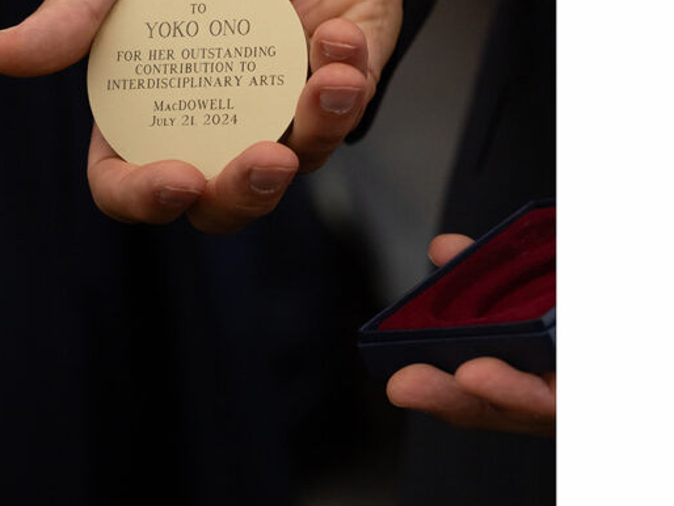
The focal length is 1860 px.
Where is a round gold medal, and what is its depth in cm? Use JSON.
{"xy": [196, 64], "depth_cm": 64.2}
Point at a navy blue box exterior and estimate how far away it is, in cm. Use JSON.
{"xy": [460, 340], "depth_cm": 61.2}
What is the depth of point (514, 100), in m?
0.647
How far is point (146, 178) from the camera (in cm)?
62.7
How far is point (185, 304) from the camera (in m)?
0.678
